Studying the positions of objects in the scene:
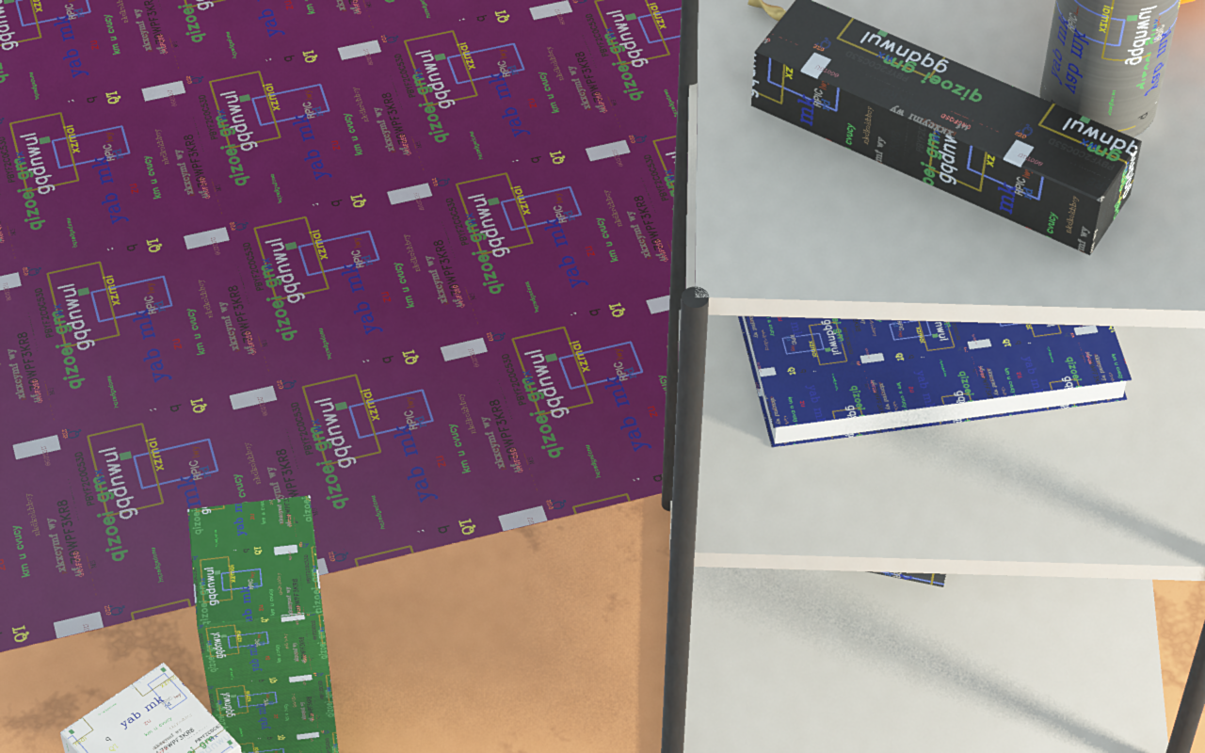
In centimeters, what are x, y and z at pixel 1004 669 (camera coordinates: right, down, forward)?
(21.8, 15.9, 167.6)

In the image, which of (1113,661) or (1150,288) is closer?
(1150,288)

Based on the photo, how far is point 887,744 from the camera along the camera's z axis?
5.402ft

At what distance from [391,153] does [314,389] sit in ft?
0.99

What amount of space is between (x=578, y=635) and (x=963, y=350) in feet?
1.54

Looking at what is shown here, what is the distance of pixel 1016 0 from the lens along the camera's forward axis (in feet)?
4.75

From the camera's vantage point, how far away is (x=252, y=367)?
291.7 centimetres

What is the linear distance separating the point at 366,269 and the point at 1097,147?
1710mm

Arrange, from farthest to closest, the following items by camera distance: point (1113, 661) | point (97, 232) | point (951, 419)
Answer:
point (97, 232)
point (1113, 661)
point (951, 419)

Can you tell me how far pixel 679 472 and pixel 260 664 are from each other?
15.99 inches

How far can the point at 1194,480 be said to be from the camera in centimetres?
151.6

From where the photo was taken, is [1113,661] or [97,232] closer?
[1113,661]

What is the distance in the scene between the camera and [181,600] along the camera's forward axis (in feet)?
9.04

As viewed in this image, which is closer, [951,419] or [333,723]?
[951,419]

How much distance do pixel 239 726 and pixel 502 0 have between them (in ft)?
5.09

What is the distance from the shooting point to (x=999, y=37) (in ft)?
4.70

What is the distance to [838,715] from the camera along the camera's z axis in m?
1.66

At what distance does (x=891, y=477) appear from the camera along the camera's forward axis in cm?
151.6

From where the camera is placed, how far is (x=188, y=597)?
9.045ft

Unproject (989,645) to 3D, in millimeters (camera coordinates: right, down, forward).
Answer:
(211, 147, 1686)

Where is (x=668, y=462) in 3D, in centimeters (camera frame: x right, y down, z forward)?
(4.2, 5.4, 195.0)

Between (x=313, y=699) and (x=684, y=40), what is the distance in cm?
44.0

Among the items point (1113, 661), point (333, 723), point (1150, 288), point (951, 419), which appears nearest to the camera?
point (1150, 288)
